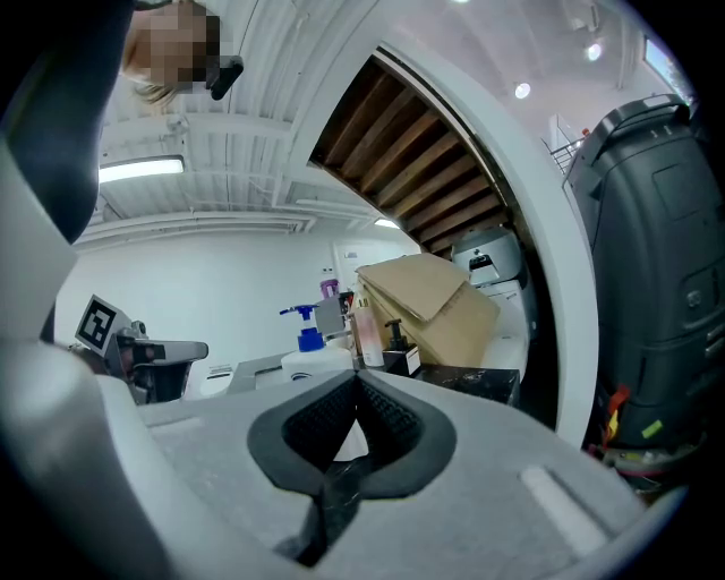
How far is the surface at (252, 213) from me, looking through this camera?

I'd estimate 202.5 centimeters.

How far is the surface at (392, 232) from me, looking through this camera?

I'd estimate 411.4 centimeters.

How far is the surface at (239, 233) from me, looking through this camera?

I'd estimate 229.2 centimeters.

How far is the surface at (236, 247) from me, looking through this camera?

I'd estimate 223.3 centimeters.

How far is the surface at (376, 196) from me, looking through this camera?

I'd estimate 203.0 centimeters.

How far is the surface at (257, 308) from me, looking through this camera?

I'd estimate 224.0 centimeters.

